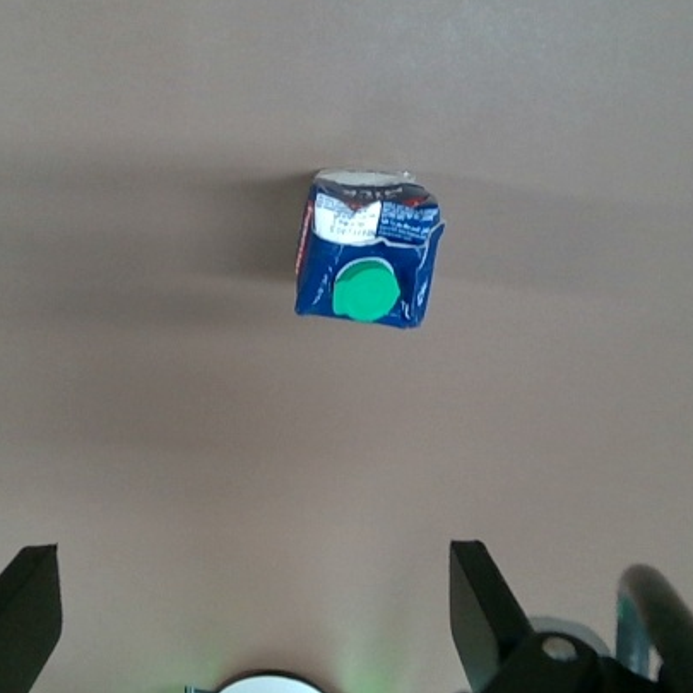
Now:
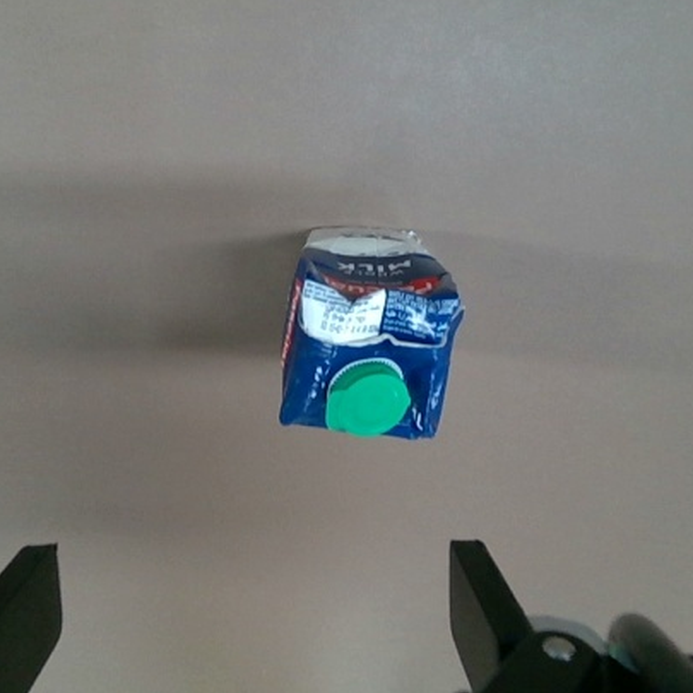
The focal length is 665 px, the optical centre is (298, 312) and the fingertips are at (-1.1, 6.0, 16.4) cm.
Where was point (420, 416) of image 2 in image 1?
[407, 307]
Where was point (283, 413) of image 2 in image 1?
[298, 305]
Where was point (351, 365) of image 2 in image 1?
[353, 262]
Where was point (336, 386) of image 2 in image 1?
[341, 278]
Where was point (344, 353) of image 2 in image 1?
[348, 251]
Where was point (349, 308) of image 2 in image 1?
[352, 215]
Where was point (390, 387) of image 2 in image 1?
[384, 280]
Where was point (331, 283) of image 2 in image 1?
[338, 196]
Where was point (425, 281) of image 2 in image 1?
[413, 201]
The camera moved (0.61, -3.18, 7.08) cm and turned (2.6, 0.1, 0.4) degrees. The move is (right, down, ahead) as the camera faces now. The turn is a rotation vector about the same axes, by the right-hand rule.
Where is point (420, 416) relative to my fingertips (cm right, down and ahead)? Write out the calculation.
Same point in image 1: (407, 307)
Lens distortion: small
Corrected for the turn = (407, 307) rotated by (-2.6, -0.1, -0.4) degrees = (406, 336)
Shift in y = 336 − 416 = -80 px
Pixels from centre = 336 − 312 = 24 px
Depth = (focal length × move down − pixels from centre × move ahead) / shift = (665 × (-3.18) − 24 × 7.08) / (-80) = (-2114.7 − 169.92) / (-80) = -2284.62 / (-80) = 28.6 cm
Right of the camera = (x − centre x) × depth / focal length = (420 − 298) × 28.6 / 665 = 5.2 cm
Down from the camera = (y − centre y) × depth / focal length = (416 − 312) × 28.6 / 665 = 4.5 cm
From the fingertips = (right, down, depth) − fingertips = (5.2, 4.5, 28.6) − (-1.1, 6.0, 16.4) = (6.3, -1.5, 12.2) cm
Is that point where the fingertips would close? no
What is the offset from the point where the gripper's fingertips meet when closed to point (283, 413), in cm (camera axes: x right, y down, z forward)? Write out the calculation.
Same point in image 1: (298, 305)
Lens distortion: small
Corrected for the turn = (298, 305) rotated by (-2.6, -0.1, -0.4) degrees = (297, 335)
Shift in y = 335 − 413 = -78 px
Pixels from centre = 335 − 312 = 23 px
Depth = (focal length × move down − pixels from centre × move ahead) / shift = (665 × (-3.18) − 23 × 7.08) / (-78) = (-2114.7 − 162.84) / (-78) = -2277.54 / (-78) = 29.2 cm
Right of the camera = (x − centre x) × depth / focal length = (283 − 298) × 29.2 / 665 = -0.7 cm
Down from the camera = (y − centre y) × depth / focal length = (413 − 312) × 29.2 / 665 = 4.4 cm
From the fingertips = (right, down, depth) − fingertips = (-0.7, 4.4, 29.2) − (-1.1, 6.0, 16.4) = (0.4, -1.6, 12.8) cm
Is that point where the fingertips would close? no
